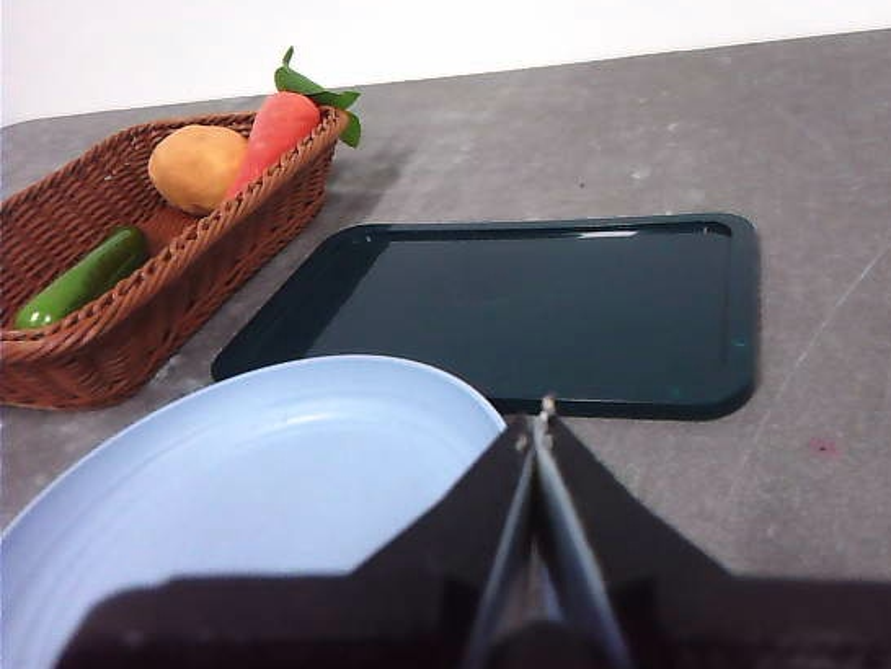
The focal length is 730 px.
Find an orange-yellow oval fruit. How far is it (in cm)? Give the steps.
Position in the image: (193, 163)
Opposite edges: (174, 204), (213, 126)
Span in the image = √((213 - 174)² + (204 - 126)²) = 87 px
True span ≈ 5.9 cm
Distance = focal length × true span / span in the image = 730 × 5.9 / 87 = 49.5 cm
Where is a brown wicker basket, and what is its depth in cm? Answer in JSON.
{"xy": [100, 354], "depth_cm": 33.3}
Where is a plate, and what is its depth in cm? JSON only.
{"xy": [291, 465], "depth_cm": 31.2}
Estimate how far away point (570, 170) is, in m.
0.523
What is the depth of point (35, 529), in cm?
27.7
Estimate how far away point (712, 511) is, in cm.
25.9
